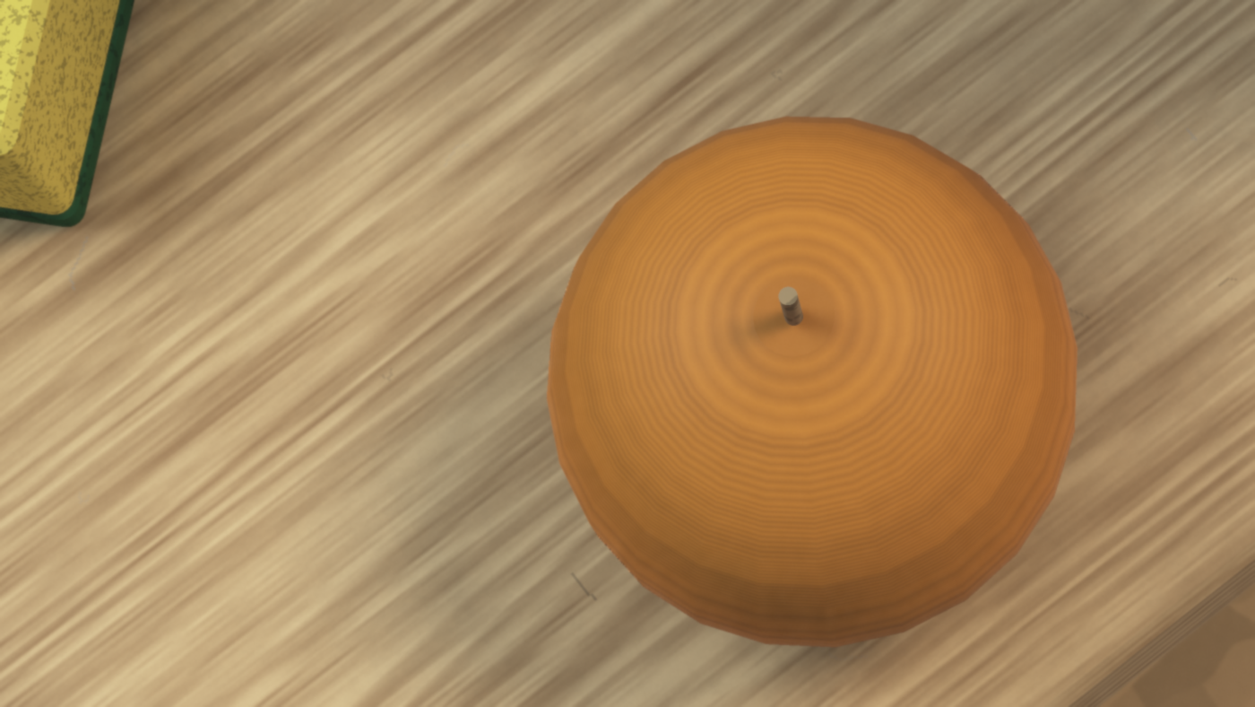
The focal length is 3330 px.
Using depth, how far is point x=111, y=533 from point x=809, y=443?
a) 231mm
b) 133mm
b
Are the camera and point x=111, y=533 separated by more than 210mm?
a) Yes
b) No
a
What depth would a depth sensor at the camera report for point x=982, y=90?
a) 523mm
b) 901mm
a
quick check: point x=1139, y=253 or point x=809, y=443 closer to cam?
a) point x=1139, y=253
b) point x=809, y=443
b
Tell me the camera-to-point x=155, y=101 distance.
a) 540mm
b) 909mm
a
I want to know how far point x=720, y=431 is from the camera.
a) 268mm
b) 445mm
b
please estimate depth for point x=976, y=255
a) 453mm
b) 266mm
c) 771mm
a
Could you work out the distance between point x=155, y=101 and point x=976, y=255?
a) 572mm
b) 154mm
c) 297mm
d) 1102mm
b
